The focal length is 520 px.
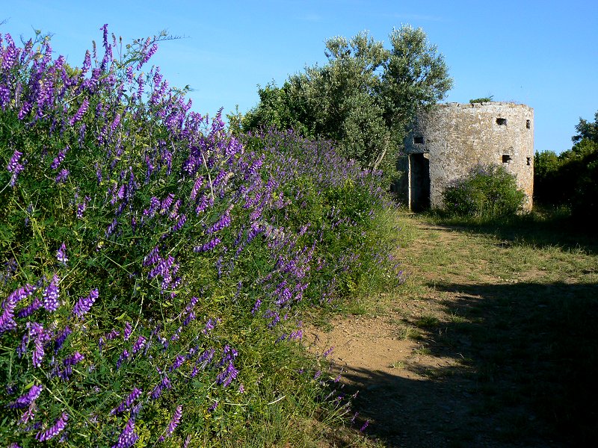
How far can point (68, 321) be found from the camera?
292cm

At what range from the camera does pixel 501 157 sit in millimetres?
19031

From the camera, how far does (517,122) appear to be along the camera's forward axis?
19.1 m

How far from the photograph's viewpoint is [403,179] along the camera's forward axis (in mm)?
20219

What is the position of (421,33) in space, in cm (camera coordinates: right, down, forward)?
(444, -689, 1873)

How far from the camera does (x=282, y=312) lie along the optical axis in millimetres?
5102

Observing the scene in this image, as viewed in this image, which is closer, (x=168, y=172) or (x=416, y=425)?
(x=168, y=172)

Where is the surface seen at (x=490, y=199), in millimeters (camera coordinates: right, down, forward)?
(6726, -852, 18203)

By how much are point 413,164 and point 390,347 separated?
14.7 metres

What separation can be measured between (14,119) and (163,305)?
1.50m

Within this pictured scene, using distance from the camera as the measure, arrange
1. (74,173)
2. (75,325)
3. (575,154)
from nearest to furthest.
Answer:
(75,325)
(74,173)
(575,154)

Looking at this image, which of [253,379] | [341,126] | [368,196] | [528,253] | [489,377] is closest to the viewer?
[253,379]

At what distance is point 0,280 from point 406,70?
17.8 meters

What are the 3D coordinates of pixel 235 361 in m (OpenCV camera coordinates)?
(-0.50, 1.08, 4.09)

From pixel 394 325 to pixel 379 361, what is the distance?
1287 millimetres

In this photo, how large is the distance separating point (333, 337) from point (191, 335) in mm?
3468

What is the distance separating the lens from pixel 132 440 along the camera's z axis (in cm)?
282

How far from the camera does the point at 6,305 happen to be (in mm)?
2422

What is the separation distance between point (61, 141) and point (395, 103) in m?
16.7

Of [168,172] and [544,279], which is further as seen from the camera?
[544,279]

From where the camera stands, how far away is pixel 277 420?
4.13 metres

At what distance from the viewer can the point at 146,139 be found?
13.6 ft

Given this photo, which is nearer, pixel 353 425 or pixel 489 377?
pixel 353 425
